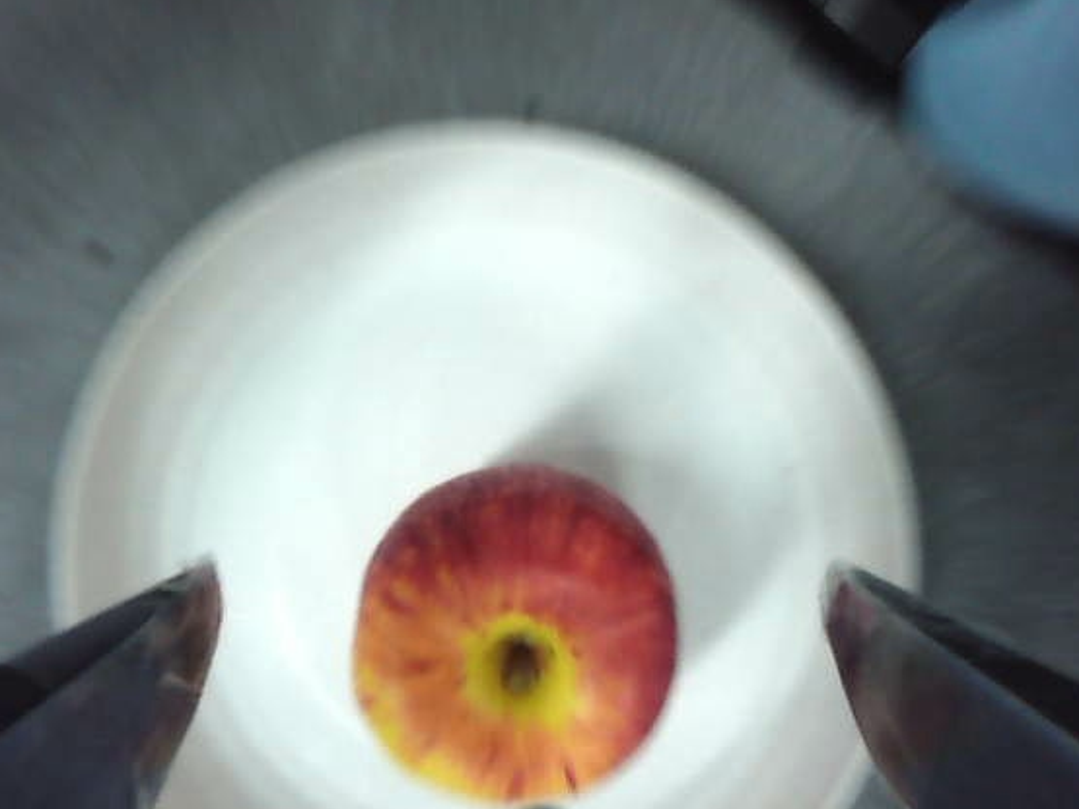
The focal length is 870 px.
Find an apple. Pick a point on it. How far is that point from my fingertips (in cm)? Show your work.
Where the fingertips would meet: at (527, 586), depth: about 13.4 cm
Apple: at (516, 642), depth: about 16.7 cm
Forward = object depth - fingertip depth = 16.7 - 13.4 = 3.3 cm
Right of the fingertips: about -0.2 cm
Down from the fingertips: about 1.7 cm
Distance = sqrt(forward^2 + right^2 + down^2) = sqrt(3.3^2 + (-0.2)^2 + 1.7^2) = 3.7 cm
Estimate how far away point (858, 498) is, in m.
0.204
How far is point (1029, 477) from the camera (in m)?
0.223
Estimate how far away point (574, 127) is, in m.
0.232
